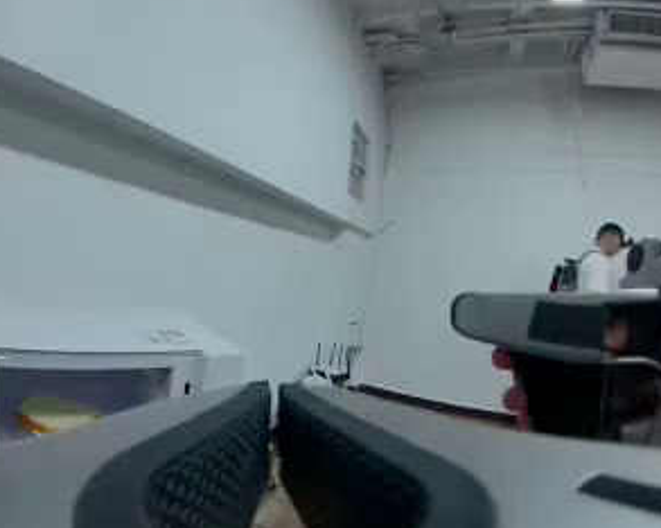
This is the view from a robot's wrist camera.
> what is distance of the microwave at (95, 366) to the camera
0.45 m
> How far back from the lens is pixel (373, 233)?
3.12 m
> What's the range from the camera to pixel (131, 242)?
1.01 m
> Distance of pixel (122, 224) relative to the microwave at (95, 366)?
0.67 m
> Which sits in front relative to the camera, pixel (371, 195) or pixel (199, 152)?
Pixel (199, 152)
